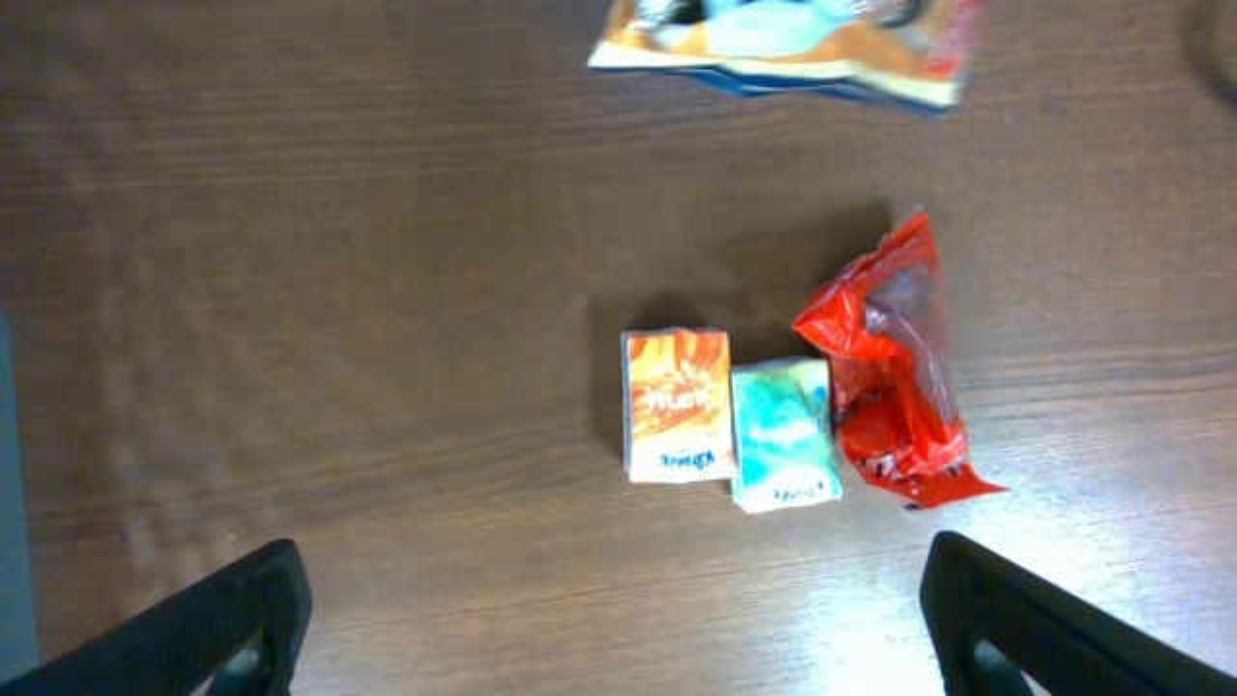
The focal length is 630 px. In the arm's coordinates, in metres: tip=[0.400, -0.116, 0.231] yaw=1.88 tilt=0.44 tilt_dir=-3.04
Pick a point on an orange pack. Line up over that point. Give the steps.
Orange pack: at (677, 358)
Spot straight below the gripper: (574, 403)
Error right in the image ≈ 0.049 m
Error up in the image ≈ 0.025 m
Image right, in the arm's axes = (cos(yaw), sin(yaw)) = (cos(1.88), sin(1.88)) = (-0.304, 0.953)
Image up, in the arm's axes = (-sin(yaw), cos(yaw)) = (-0.953, -0.304)
Move = error right × image right + error up × image up = 0.049 × (-0.304, 0.953) + 0.025 × (-0.953, -0.304) = (-0.039, 0.039) m
Target = tip + move = (0.400, -0.116) + (-0.039, 0.039) = (0.361, -0.077) m
Distance to move = √((-0.039)² + 0.039²) = 0.055 m
Lined up already (within 0.02 m)? 0.055 ≥ 0.02, so no
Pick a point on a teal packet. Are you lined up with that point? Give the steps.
Teal packet: at (779, 389)
Spot straight below the gripper: (574, 403)
Error right in the image ≈ 0.102 m
Error up in the image ≈ 0.009 m
Image right, in the arm's axes = (cos(yaw), sin(yaw)) = (cos(1.88), sin(1.88)) = (-0.304, 0.953)
Image up, in the arm's axes = (-sin(yaw), cos(yaw)) = (-0.953, -0.304)
Move = error right × image right + error up × image up = 0.102 × (-0.304, 0.953) + 0.009 × (-0.953, -0.304) = (-0.040, 0.094) m
Target = tip + move = (0.400, -0.116) + (-0.040, 0.094) = (0.360, -0.022) m
Distance to move = √((-0.040)² + 0.094²) = 0.102 m
Lined up (within 0.02 m)? 0.102 ≥ 0.02, so no
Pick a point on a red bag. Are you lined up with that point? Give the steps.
Red bag: at (874, 321)
Spot straight below the gripper: (574, 403)
Error right in the image ≈ 0.154 m
Error up in the image ≈ 0.044 m
Image right, in the arm's axes = (cos(yaw), sin(yaw)) = (cos(1.88), sin(1.88)) = (-0.304, 0.953)
Image up, in the arm's axes = (-sin(yaw), cos(yaw)) = (-0.953, -0.304)
Move = error right × image right + error up × image up = 0.154 × (-0.304, 0.953) + 0.044 × (-0.953, -0.304) = (-0.089, 0.133) m
Target = tip + move = (0.400, -0.116) + (-0.089, 0.133) = (0.311, 0.017) m
Distance to move = √((-0.089)² + 0.133²) = 0.160 m
Lined up (within 0.02 m)? 0.160 ≥ 0.02, so no
